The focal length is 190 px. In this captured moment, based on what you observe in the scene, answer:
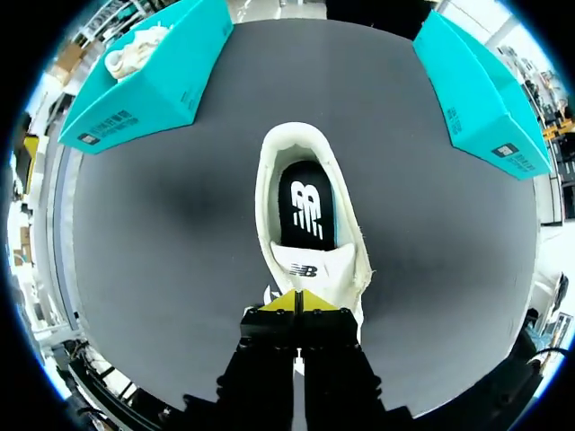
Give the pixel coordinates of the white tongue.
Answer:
[310, 264]

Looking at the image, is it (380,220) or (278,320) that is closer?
(278,320)

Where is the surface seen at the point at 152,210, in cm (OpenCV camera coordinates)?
(-22.8, -1.7, 22.6)

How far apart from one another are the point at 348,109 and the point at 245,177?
17.3cm

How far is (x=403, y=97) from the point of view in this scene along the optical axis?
233 mm

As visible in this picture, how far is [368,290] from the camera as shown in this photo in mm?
225

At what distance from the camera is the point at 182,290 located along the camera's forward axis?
22.4 centimetres

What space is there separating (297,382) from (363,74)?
1.695 feet

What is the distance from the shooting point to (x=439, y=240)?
0.23 m

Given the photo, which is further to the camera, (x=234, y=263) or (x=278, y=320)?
(x=234, y=263)

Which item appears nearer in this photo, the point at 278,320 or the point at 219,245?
the point at 278,320

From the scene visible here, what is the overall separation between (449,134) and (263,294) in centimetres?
39.9

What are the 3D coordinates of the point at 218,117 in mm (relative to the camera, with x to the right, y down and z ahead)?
(-120, -154, 230)

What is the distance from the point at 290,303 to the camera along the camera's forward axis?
3.48 inches

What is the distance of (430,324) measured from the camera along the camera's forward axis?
0.22 metres

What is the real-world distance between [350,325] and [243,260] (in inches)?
7.14

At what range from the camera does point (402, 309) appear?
22.4 centimetres

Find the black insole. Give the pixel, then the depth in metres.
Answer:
[305,211], 0.192 metres

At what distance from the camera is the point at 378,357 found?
22.2 centimetres
